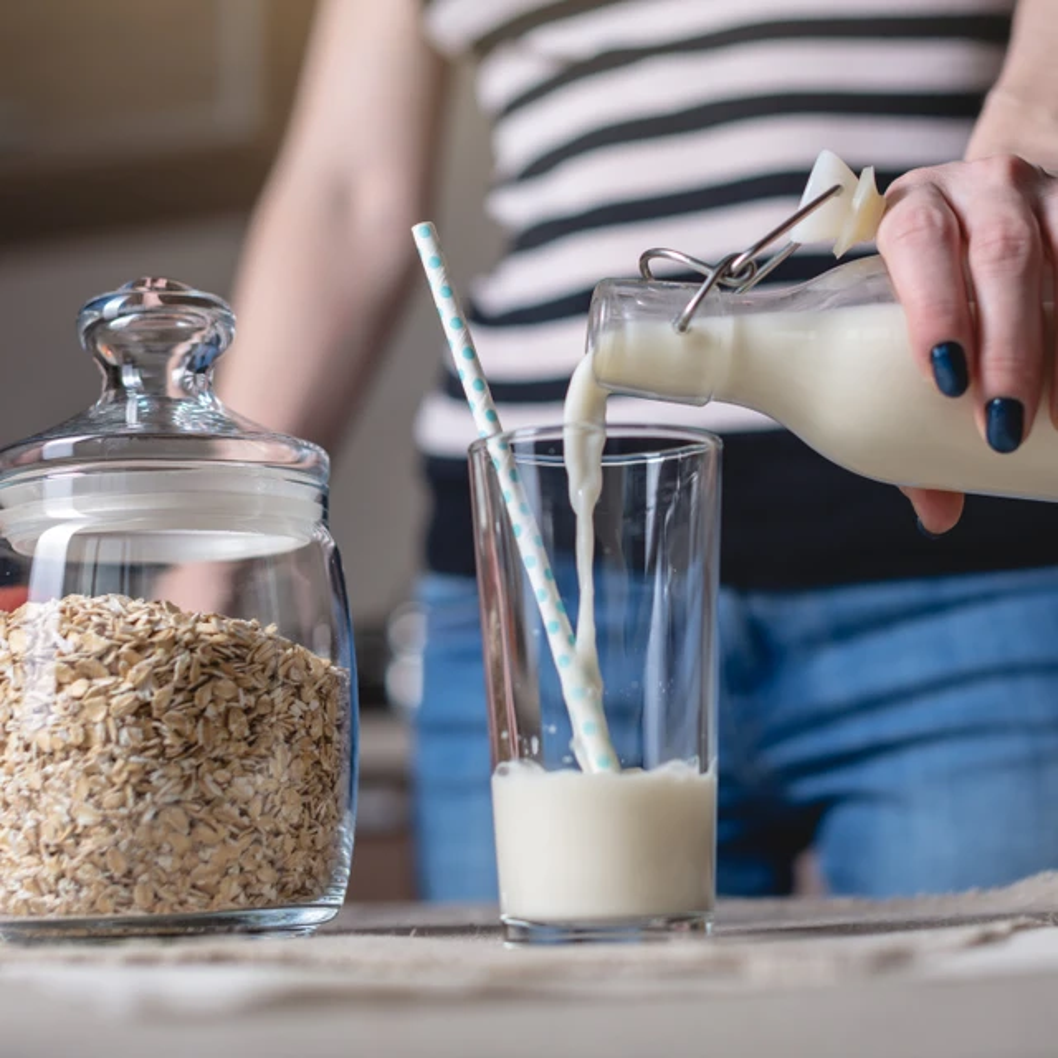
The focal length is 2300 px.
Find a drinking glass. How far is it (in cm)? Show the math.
Position in the image: (645, 693)
Edges: (605, 936), (610, 430)
Size in pixels = √((610 - 605)² + (936 - 430)²) = 506 px
True size ≈ 13.6 cm
Distance = focal length × true size / size in pixels = 2300 × 13.6 / 506 = 61.8 cm
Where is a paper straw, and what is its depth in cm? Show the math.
Position in the image: (521, 516)
Edges: (422, 223), (605, 769)
Size in pixels = √((605 - 422)² + (769 - 223)²) = 576 px
True size ≈ 15.5 cm
Distance = focal length × true size / size in pixels = 2300 × 15.5 / 576 = 61.9 cm
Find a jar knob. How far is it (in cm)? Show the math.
Position in the image: (156, 334)
Edges: (78, 333), (233, 336)
Size in pixels = √((233 - 78)² + (336 - 333)²) = 155 px
True size ≈ 4.5 cm
Distance = focal length × true size / size in pixels = 2300 × 4.5 / 155 = 66.8 cm
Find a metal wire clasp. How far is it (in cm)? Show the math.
Position in the image: (734, 263)
Edges: (643, 278), (840, 192)
Size in pixels = √((840 - 643)² + (278 - 192)²) = 215 px
True size ≈ 5.8 cm
Distance = focal length × true size / size in pixels = 2300 × 5.8 / 215 = 62.0 cm
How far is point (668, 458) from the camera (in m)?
0.62
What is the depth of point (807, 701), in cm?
87.1
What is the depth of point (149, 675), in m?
0.60
